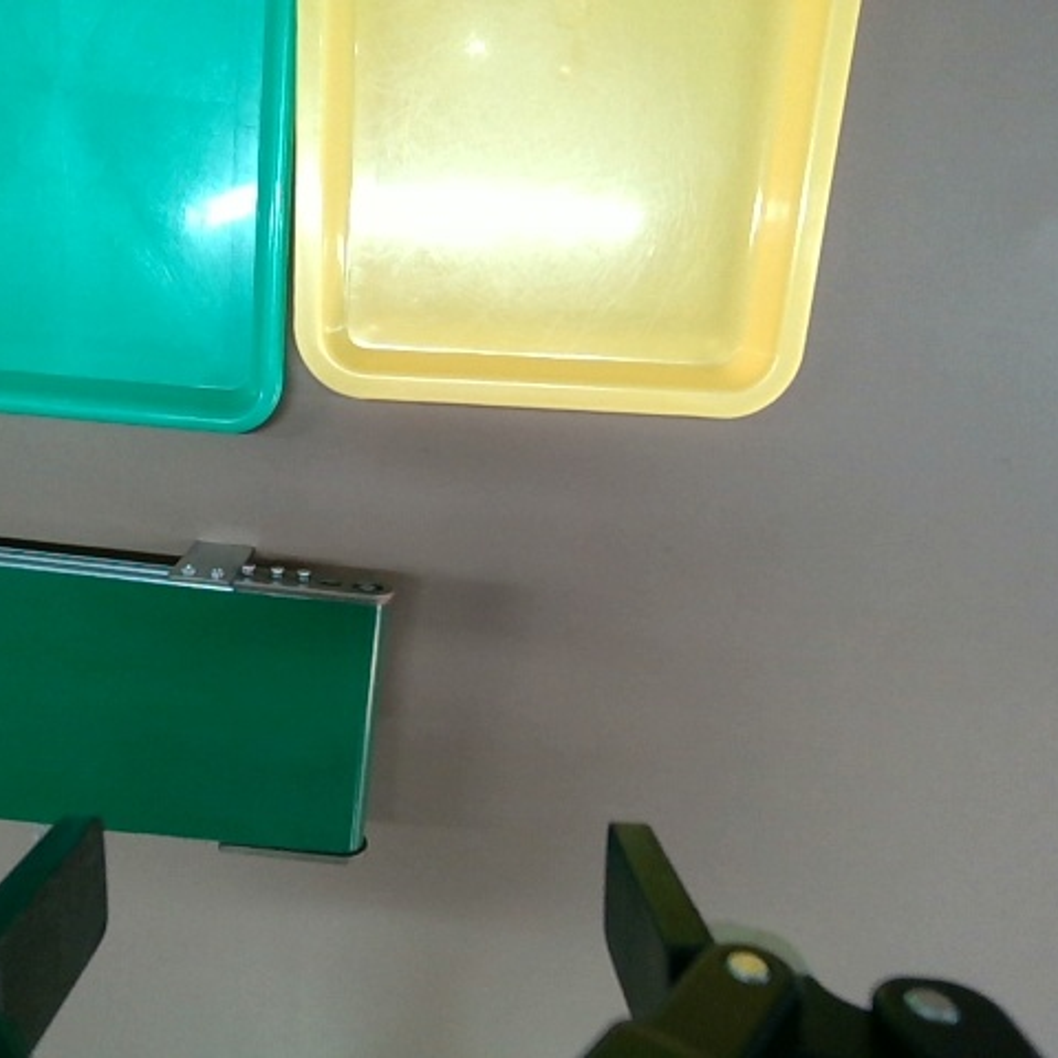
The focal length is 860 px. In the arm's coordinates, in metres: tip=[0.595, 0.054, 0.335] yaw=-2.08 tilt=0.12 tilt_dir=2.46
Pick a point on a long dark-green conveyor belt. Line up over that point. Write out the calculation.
Long dark-green conveyor belt: pixel (18, 684)
Going straight down, the gripper lands at: (406, 501)
Error right in the image ≈ -0.206 m
Error up in the image ≈ -0.085 m
Image right, in the arm's axes = (cos(yaw), sin(yaw)) = (cos(-2.08), sin(-2.08)) = (-0.487, -0.873)
Image up, in the arm's axes = (-sin(yaw), cos(yaw)) = (0.873, -0.487)
Move = error right × image right + error up × image up = -0.206 × (-0.487, -0.873) + (-0.085) × (0.873, -0.487) = (0.026, 0.221) m
Goal = tip + move = (0.595, 0.054) + (0.026, 0.221) = (0.621, 0.275) m
Distance to move = √(0.026² + 0.221²) = 0.223 m
Already lined up (within 0.02 m)? 0.223 ≥ 0.02, so no
